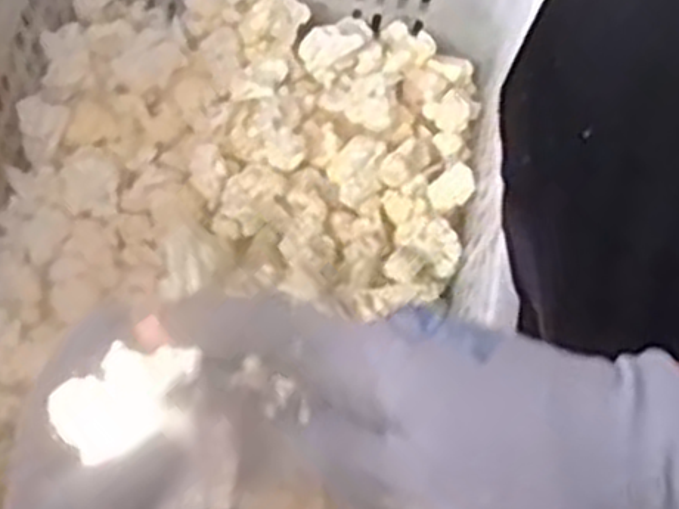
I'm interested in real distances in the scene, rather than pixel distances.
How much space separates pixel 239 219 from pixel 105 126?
115mm

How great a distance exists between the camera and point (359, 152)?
746 millimetres

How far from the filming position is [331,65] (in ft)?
2.65

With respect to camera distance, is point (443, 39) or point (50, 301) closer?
point (50, 301)

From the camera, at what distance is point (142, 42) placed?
0.77 metres

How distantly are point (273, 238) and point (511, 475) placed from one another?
0.47 metres

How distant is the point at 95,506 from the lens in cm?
31.7

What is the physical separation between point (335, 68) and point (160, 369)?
18.97 inches

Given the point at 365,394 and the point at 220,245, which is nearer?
the point at 365,394

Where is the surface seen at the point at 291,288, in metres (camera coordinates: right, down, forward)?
(-0.030, 0.021, 0.670)

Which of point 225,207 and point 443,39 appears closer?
point 225,207

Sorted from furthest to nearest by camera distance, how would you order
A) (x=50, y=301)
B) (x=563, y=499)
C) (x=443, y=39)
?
(x=443, y=39) > (x=50, y=301) > (x=563, y=499)

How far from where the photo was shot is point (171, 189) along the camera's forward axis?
744mm

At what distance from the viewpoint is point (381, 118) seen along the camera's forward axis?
2.497ft

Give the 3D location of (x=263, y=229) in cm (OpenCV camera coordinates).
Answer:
(-5.4, -1.7, 76.3)

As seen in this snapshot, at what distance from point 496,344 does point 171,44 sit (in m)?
0.51

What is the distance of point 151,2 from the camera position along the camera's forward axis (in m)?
0.85

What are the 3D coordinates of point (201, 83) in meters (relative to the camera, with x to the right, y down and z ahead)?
(-0.098, -0.120, 0.765)

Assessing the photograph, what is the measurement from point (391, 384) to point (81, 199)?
470 millimetres

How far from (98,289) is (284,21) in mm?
242

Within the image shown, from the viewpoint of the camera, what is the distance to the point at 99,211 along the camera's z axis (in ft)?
2.43

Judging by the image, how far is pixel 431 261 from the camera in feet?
2.43

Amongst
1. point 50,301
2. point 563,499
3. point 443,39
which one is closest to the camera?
point 563,499
